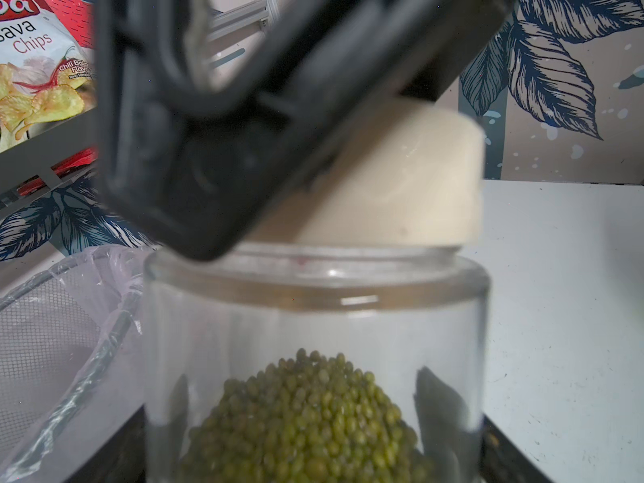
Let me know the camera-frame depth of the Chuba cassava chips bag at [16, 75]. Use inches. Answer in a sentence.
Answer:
Seen from the camera, the Chuba cassava chips bag at [16, 75] lies at a depth of 12 inches.
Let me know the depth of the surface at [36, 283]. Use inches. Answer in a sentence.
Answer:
Seen from the camera, the surface at [36, 283] lies at a depth of 10 inches.
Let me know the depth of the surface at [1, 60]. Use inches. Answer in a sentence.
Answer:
Seen from the camera, the surface at [1, 60] lies at a depth of 12 inches.
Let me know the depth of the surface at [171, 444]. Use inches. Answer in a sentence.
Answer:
Seen from the camera, the surface at [171, 444] lies at a depth of 3 inches.
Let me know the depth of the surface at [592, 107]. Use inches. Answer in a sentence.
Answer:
Seen from the camera, the surface at [592, 107] lies at a depth of 20 inches.
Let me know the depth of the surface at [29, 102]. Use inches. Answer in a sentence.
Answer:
Seen from the camera, the surface at [29, 102] lies at a depth of 12 inches.
